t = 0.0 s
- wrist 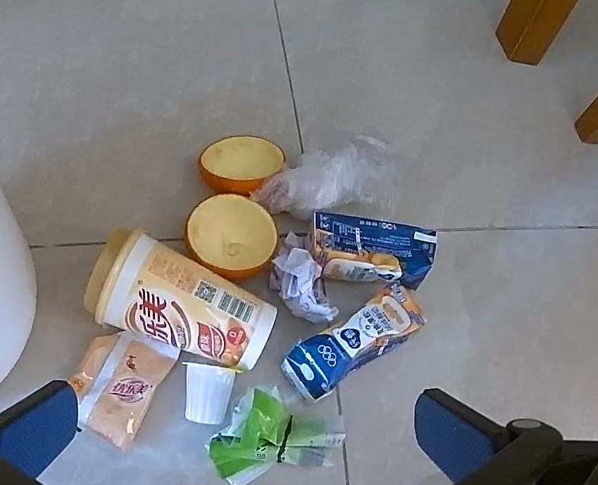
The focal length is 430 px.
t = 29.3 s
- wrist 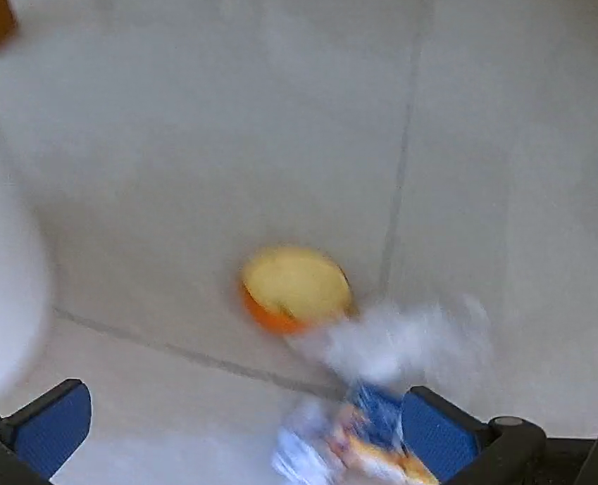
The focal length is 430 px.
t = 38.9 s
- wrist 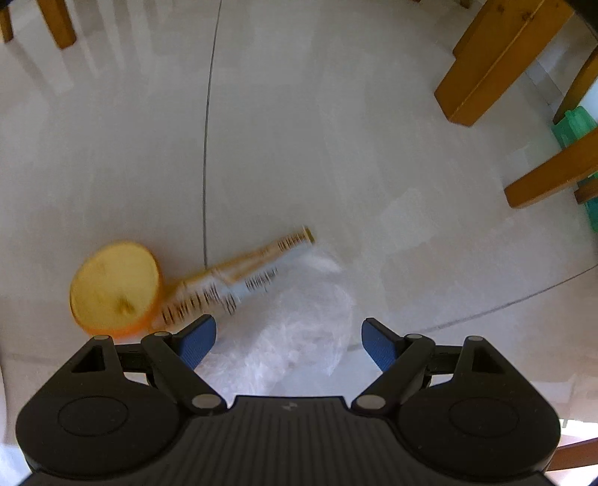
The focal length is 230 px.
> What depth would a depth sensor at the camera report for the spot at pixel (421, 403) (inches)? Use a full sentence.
The photo places the spot at pixel (421, 403) at a depth of 1.9 in.
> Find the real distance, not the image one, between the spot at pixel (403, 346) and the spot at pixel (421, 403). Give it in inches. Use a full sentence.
The straight-line distance between the spot at pixel (403, 346) and the spot at pixel (421, 403) is 1.7 in.
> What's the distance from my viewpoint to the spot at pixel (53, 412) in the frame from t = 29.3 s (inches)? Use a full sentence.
The distance between the lens and the spot at pixel (53, 412) in the frame from t = 29.3 s is 3.7 in.
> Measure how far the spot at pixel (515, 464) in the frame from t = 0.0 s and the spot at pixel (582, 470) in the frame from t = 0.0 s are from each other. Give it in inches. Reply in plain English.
Straight-line distance, the spot at pixel (515, 464) in the frame from t = 0.0 s to the spot at pixel (582, 470) in the frame from t = 0.0 s: 0.8 in.
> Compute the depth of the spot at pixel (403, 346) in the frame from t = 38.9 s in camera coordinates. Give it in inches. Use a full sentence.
The camera is separated from the spot at pixel (403, 346) in the frame from t = 38.9 s by 3.5 in.
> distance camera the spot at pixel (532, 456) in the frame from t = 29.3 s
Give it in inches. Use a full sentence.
Looking through the camera, the spot at pixel (532, 456) in the frame from t = 29.3 s is about 3.0 in away.
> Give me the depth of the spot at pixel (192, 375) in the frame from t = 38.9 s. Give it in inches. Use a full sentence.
Measured from the camera, the spot at pixel (192, 375) in the frame from t = 38.9 s is 2.5 in away.
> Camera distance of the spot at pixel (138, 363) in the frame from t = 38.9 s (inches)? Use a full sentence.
The depth of the spot at pixel (138, 363) in the frame from t = 38.9 s is 2.8 in.
